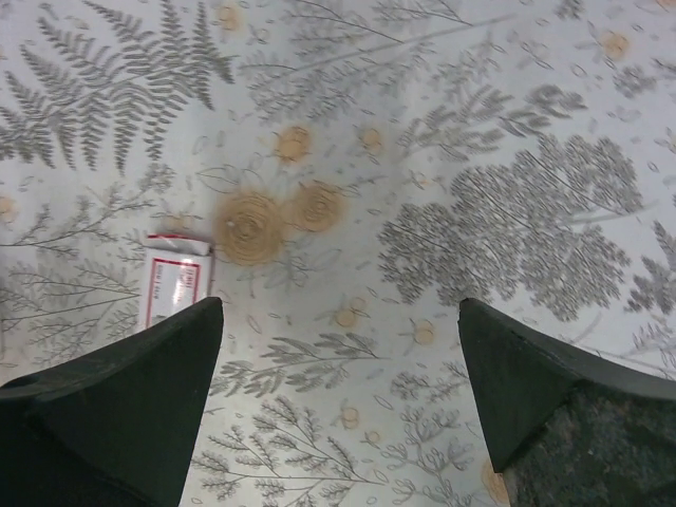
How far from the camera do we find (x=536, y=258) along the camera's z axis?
239mm

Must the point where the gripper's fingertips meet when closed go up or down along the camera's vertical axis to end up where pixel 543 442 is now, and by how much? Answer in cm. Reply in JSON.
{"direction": "down", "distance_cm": 2.0}

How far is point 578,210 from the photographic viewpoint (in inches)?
9.30

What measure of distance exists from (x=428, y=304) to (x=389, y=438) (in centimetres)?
8.6

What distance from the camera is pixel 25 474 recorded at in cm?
6.1

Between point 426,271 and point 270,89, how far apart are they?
5.46 inches

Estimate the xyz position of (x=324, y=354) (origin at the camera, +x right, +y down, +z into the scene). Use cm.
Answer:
(-1.0, 5.8, 24.9)

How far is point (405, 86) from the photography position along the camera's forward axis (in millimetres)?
234

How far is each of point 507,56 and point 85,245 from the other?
0.27m

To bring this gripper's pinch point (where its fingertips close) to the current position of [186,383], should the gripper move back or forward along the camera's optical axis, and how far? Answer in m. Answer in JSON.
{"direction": "back", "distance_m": 0.034}

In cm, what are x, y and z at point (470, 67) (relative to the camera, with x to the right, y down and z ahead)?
(7.3, -10.8, 23.2)

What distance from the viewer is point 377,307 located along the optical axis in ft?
0.81

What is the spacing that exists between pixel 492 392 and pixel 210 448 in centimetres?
20.4

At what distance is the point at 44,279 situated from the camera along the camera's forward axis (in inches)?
9.91

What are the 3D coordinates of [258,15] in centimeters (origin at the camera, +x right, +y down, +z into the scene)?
(-4.8, -13.9, 23.4)

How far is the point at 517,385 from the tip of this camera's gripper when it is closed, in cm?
6.7

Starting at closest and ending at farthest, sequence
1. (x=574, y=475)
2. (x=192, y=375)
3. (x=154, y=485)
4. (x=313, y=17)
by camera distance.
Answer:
1. (x=574, y=475)
2. (x=154, y=485)
3. (x=192, y=375)
4. (x=313, y=17)

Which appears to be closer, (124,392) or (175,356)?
(124,392)

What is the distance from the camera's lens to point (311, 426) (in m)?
0.25

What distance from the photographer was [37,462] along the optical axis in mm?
61

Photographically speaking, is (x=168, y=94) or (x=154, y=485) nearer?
(x=154, y=485)

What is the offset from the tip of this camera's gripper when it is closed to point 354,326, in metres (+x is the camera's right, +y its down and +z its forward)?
(0.008, 0.022, 0.097)

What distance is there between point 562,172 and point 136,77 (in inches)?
9.95

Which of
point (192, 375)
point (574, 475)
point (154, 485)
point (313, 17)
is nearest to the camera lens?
point (574, 475)

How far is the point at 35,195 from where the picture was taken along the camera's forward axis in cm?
24.8

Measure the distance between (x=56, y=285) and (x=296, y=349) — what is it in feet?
0.50

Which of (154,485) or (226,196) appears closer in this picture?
(154,485)
